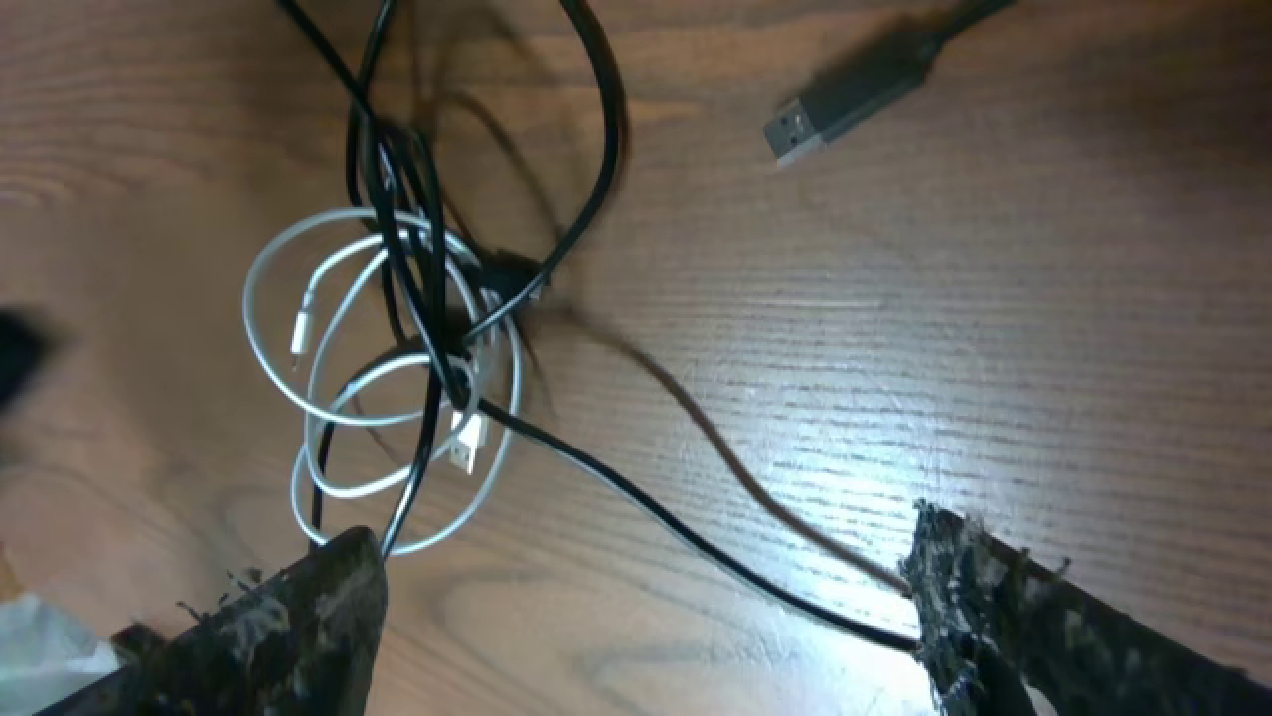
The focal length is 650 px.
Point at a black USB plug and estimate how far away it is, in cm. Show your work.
Pixel: (885, 70)
Edges: (871, 44), (903, 94)
Span in pixels = sqrt((903 - 871)^2 + (94 - 44)^2) = 59 px
Actual span: about 1.5 cm
Depth = focal length * actual span / span in pixels = 650 * 1.5 / 59 = 16.5 cm
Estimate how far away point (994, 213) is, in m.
0.156
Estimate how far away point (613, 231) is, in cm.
21.4
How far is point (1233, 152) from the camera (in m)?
0.132
